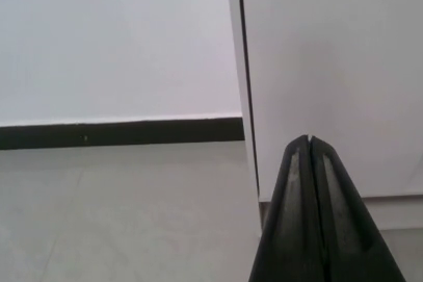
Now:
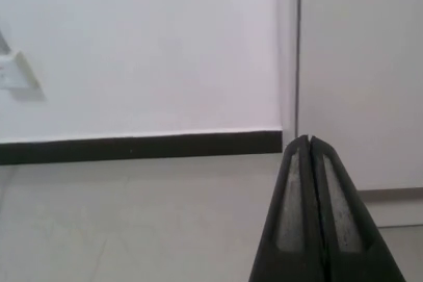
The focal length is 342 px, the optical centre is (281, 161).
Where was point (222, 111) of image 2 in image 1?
[183, 97]
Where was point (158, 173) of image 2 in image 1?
[115, 164]
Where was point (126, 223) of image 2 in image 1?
[76, 223]
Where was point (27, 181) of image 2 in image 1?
out of view
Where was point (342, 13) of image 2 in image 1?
out of view
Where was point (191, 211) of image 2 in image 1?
[149, 210]
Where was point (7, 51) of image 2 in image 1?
out of view
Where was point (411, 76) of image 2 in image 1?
[389, 79]
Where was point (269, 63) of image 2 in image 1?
[233, 43]
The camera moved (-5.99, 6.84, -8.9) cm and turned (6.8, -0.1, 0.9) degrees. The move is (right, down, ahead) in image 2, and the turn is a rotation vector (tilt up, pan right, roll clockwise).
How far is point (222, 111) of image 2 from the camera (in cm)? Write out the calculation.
Match in image 1: (183, 97)
Lens distortion: small
With the camera's turn undone = (183, 97) rotated by (-6.8, 0.1, -0.9) degrees = (184, 140)
Shift in x = 184 − 222 = -38 px
Pixels from centre = 184 − 281 = -97 px
Depth = (focal length × move right − pixels from centre × move ahead) ÷ shift = (342 × (-5.99) − (-97) × (-8.9)) ÷ (-38) = (-2048.58 − 863.3) ÷ (-38) = -2911.88 ÷ (-38) = 76.6 cm
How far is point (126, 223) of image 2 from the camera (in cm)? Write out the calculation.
Match in image 1: (76, 223)
Lens distortion: small
With the camera's turn undone = (76, 223) rotated by (-6.8, 0.1, -0.9) degrees = (72, 269)
Shift in x = 72 − 126 = -54 px
Pixels from centre = 72 − 281 = -209 px
Depth = (focal length × move right − pixels from centre × move ahead) ÷ shift = (342 × (-5.99) − (-209) × (-8.9)) ÷ (-54) = (-2048.58 − 1860.1) ÷ (-54) = -3908.68 ÷ (-54) = 72.4 cm
